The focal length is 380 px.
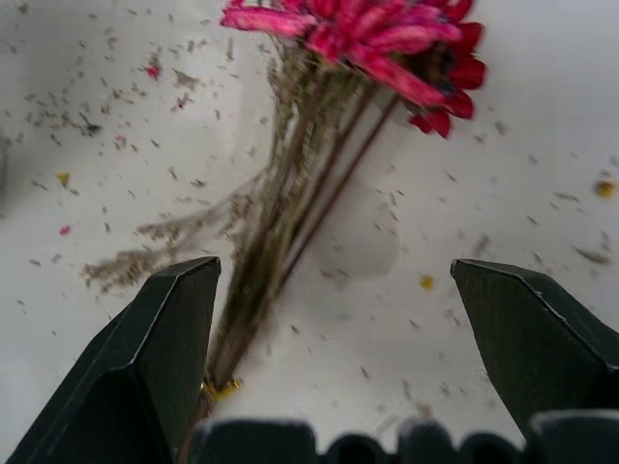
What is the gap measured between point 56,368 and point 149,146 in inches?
3.43

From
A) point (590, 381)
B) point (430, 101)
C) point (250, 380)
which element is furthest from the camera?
point (250, 380)

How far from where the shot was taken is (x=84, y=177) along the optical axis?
142 millimetres

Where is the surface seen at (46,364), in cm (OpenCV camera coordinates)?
(-9.4, 4.8, 13.6)

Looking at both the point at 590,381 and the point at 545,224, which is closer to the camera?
the point at 590,381

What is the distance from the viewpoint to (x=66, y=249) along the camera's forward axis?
14.0 centimetres

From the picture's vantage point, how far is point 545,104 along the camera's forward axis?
0.452ft

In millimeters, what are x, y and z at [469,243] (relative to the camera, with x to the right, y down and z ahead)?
(58, 4, 136)

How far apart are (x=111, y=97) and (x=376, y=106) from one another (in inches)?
3.94

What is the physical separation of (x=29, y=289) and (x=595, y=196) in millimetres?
208

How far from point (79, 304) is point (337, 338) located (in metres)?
0.094

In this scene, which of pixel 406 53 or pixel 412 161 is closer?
pixel 406 53

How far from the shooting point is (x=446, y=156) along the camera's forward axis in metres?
0.139

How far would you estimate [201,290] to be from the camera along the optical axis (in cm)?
9.2

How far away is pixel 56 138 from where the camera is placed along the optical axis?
14.4cm

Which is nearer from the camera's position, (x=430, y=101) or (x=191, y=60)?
(x=430, y=101)

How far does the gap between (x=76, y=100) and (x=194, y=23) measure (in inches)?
2.12

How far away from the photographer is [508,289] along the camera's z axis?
3.20 inches

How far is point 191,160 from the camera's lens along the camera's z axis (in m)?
0.140

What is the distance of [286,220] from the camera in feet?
0.448

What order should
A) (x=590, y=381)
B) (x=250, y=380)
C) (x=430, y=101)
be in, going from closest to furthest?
(x=590, y=381) → (x=430, y=101) → (x=250, y=380)

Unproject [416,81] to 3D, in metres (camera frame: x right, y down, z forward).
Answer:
(0.028, -0.038, 0.099)
